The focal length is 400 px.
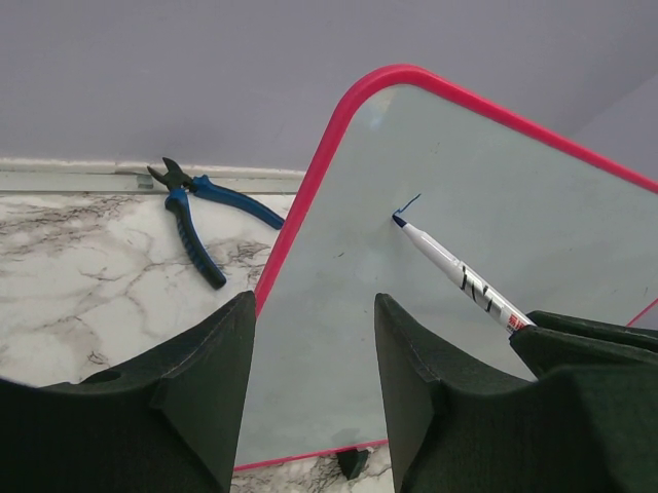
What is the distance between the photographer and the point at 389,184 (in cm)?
17.1

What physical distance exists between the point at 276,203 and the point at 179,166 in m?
0.12

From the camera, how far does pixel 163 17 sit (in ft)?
1.00

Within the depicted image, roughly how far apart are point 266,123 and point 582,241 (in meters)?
0.34

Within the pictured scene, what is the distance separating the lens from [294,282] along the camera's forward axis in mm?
191

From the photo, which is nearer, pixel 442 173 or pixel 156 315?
pixel 442 173

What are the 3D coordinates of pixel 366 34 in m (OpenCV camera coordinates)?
(0.033, -0.213, 0.392)

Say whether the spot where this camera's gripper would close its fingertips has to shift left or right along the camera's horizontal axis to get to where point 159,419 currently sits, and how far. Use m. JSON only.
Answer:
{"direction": "left", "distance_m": 0.021}

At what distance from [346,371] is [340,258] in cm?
10.7

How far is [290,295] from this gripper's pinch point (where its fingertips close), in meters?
0.05

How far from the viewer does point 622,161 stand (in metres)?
0.77

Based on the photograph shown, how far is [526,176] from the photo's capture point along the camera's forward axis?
198mm

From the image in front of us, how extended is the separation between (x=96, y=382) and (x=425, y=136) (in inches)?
5.44

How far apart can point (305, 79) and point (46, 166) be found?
261mm

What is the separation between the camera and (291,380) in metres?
0.25

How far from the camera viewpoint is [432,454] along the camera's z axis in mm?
71

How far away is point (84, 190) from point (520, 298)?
0.39 metres

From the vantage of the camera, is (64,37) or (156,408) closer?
(156,408)

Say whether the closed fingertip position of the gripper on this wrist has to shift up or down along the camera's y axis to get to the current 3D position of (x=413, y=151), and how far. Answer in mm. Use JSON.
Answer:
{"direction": "up", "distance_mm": 59}

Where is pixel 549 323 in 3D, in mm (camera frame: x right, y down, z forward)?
(95, 31, 175)

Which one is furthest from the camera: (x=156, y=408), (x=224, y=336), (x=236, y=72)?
(x=236, y=72)

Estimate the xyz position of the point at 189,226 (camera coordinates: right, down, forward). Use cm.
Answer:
(-13.9, -2.4, 39.2)

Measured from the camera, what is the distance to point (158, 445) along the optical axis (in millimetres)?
64

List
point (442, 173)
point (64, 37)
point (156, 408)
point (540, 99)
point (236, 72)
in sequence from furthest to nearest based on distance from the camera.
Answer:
point (540, 99)
point (236, 72)
point (64, 37)
point (442, 173)
point (156, 408)

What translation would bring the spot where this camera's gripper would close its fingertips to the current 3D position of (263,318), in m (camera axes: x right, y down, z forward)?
(-0.027, 0.014, 0.050)

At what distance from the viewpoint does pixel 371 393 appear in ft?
0.99
